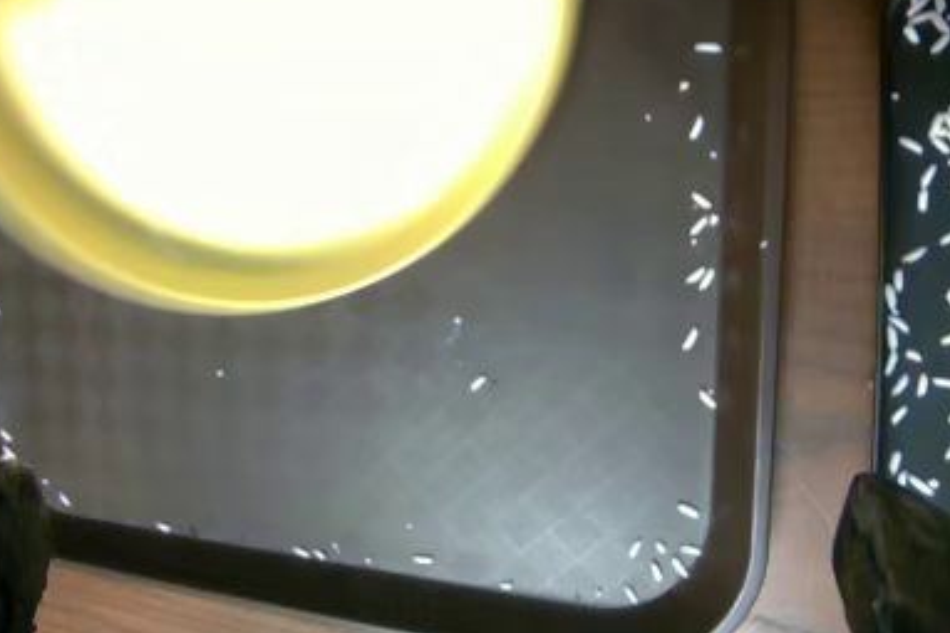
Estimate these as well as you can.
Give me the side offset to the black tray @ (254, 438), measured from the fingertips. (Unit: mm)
63 millimetres left
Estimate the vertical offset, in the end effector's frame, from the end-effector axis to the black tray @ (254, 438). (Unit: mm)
105 millimetres down
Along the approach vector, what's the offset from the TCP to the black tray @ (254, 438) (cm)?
15.5 centimetres
